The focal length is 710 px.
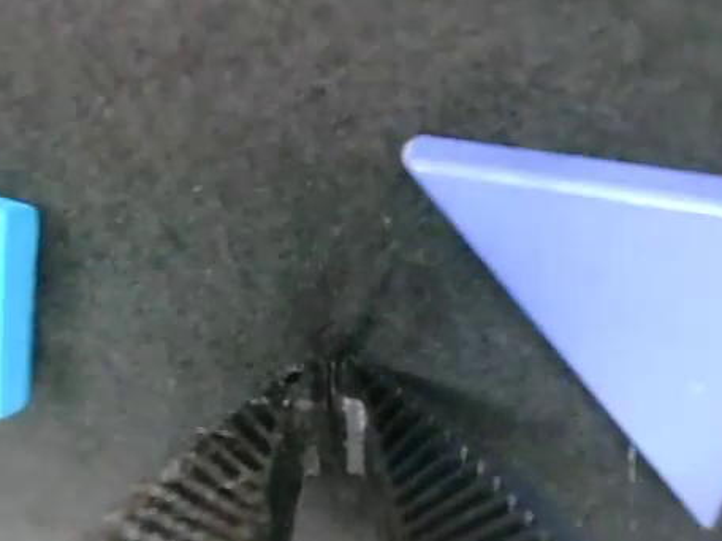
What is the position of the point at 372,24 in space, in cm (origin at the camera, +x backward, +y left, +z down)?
(-9.7, -0.2, -3.3)

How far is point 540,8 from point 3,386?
0.394 feet

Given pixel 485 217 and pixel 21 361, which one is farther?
pixel 21 361

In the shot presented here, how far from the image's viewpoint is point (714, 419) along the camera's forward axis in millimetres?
109

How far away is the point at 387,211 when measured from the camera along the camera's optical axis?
0.11 m

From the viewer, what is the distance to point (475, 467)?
3.88 inches

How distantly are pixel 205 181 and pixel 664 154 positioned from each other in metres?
0.07

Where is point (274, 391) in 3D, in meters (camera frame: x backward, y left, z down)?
(-0.118, 0.014, 0.020)

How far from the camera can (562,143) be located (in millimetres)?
99

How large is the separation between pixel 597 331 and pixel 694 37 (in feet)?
0.14

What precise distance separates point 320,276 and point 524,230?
36 millimetres

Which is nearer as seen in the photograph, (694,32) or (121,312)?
(694,32)

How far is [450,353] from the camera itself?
120mm

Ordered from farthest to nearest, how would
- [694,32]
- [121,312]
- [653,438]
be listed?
1. [121,312]
2. [653,438]
3. [694,32]

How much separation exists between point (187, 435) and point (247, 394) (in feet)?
0.07

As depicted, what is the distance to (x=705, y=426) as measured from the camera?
4.33 inches

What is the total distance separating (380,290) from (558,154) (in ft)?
0.12

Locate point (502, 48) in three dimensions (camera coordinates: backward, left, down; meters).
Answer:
(-0.095, -0.019, -0.029)

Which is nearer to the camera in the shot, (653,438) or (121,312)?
(653,438)

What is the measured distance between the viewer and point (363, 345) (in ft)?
0.41

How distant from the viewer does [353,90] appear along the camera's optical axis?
103 millimetres

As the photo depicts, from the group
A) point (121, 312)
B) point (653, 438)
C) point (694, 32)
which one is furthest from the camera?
point (121, 312)

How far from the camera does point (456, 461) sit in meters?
0.10
